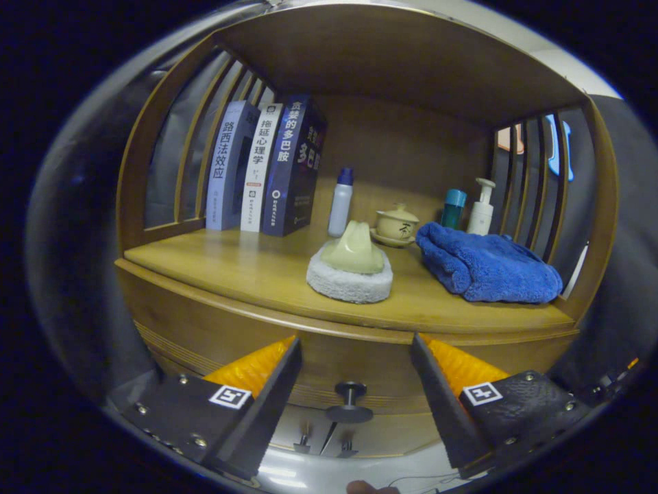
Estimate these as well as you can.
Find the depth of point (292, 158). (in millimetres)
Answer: 306
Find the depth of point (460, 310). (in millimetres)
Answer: 165
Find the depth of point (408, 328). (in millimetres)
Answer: 142
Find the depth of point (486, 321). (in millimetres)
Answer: 147
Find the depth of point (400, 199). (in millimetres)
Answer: 457
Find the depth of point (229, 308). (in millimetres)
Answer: 144
